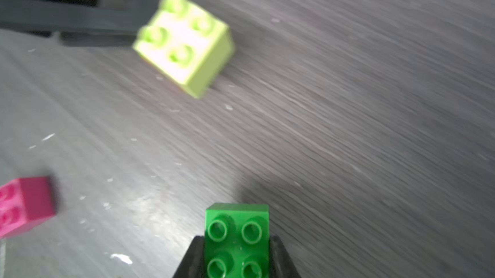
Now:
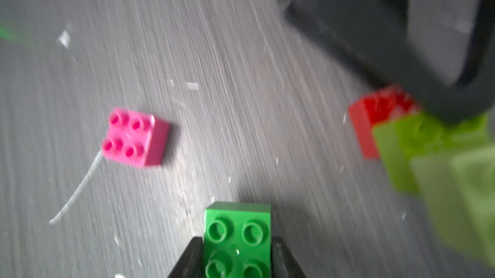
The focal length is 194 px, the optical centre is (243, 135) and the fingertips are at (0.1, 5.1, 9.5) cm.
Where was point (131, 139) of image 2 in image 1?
[5, 208]
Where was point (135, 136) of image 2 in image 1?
[9, 204]
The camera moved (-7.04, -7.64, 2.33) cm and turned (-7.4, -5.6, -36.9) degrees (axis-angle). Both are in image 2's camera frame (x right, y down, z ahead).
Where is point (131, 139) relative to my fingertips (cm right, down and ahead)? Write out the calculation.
Same point in image 1: (5, 208)
Lens distortion: small
Corrected for the turn = (5, 208) rotated by (7.4, 5.6, 36.9) degrees = (56, 42)
Shift in y = 42 - 139 = -97 px
Pixels from centre = 42 - 135 = -93 px
Depth = (focal length * move down - pixels from centre * move ahead) / shift = (194 * (-7.64) - (-93) * 2.33) / (-97) = (-1482.16 - (-216.69)) / (-97) = -1265.47 / (-97) = 13.0 cm
Right of the camera = (x - centre x) * depth / focal length = (131 - 243) * 13.0 / 194 = -7.5 cm
Down from the camera = (y - centre y) * depth / focal length = (139 - 135) * 13.0 / 194 = 0.3 cm
From the fingertips = (right, down, depth) - fingertips = (-7.5, 0.3, 13.0) - (0.1, 5.1, 9.5) = (-7.6, -4.8, 3.5) cm
Between the fingers? no
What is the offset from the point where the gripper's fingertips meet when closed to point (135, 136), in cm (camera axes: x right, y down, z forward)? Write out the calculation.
Same point in image 1: (9, 204)
Lens distortion: small
Corrected for the turn = (9, 204) rotated by (7.4, 5.6, 36.9) degrees = (60, 41)
Shift in y = 41 - 136 = -95 px
Pixels from centre = 41 - 135 = -94 px
Depth = (focal length * move down - pixels from centre * move ahead) / shift = (194 * (-7.64) - (-94) * 2.33) / (-95) = (-1482.16 - (-219.02)) / (-95) = -1263.14 / (-95) = 13.3 cm
Right of the camera = (x - centre x) * depth / focal length = (135 - 243) * 13.3 / 194 = -7.4 cm
Down from the camera = (y - centre y) * depth / focal length = (136 - 135) * 13.3 / 194 = 0.1 cm
From the fingertips = (right, down, depth) - fingertips = (-7.4, 0.1, 13.3) - (0.1, 5.1, 9.5) = (-7.5, -5.0, 3.8) cm
Between the fingers? no
